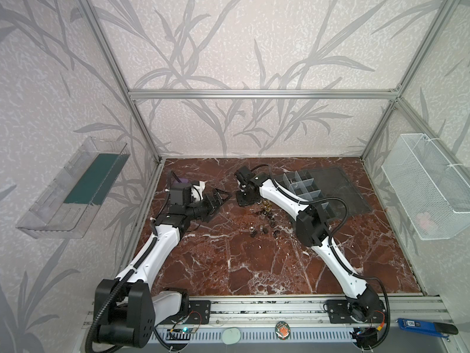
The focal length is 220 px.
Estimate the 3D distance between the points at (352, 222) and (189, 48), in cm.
100.5
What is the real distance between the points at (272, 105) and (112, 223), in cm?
87.5
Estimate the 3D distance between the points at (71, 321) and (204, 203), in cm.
55.1
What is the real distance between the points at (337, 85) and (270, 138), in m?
0.410
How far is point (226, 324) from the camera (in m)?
0.735
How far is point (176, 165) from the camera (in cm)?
121.5
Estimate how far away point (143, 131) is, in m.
1.098
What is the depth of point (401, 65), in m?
0.894
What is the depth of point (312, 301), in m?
0.785
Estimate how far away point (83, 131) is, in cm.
73.7
